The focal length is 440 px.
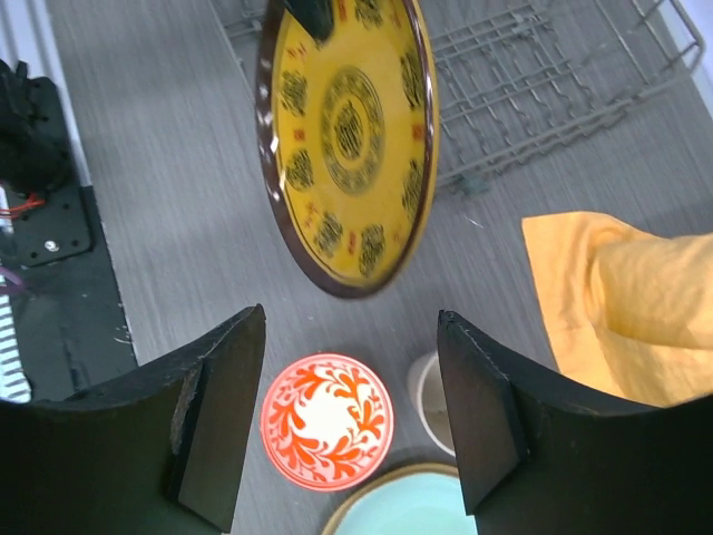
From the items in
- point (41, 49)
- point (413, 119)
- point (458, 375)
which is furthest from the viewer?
point (41, 49)

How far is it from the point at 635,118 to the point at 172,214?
0.54 m

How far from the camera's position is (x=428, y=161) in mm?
140

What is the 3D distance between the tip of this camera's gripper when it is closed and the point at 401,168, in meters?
0.06

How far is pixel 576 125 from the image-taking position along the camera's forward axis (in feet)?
1.64

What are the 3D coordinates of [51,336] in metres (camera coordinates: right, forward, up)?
(-0.300, 0.422, -0.068)

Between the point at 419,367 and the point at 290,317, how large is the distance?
0.14m

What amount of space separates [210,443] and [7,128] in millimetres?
374

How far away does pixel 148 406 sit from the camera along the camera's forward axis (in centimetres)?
6.7

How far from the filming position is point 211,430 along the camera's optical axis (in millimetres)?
93

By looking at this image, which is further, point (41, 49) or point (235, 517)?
point (41, 49)

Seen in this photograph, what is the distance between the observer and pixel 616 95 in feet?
1.68

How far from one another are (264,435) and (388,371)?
0.448 feet

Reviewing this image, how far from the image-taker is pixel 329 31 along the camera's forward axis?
189 mm

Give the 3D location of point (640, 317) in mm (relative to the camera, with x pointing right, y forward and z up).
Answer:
(260, 399, -46)

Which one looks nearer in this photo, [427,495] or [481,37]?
[427,495]

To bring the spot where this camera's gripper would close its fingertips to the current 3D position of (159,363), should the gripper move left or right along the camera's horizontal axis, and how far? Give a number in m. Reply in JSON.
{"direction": "left", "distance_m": 0.040}

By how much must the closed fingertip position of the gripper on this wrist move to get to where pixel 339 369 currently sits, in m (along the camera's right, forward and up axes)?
(-0.015, 0.256, -0.077)

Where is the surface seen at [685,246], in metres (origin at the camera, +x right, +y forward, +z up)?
(0.298, 0.393, 0.018)

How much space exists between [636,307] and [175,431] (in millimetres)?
438

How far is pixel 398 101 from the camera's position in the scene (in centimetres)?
16.1

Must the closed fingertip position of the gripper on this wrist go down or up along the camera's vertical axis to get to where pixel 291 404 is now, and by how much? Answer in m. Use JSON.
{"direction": "down", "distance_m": 0.110}

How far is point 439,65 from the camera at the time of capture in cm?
50.1

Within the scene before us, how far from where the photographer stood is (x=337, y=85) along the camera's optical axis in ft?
0.65

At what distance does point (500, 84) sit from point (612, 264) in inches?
9.30

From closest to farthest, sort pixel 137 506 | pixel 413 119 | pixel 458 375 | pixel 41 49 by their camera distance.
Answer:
1. pixel 137 506
2. pixel 458 375
3. pixel 413 119
4. pixel 41 49

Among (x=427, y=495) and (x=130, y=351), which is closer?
(x=427, y=495)
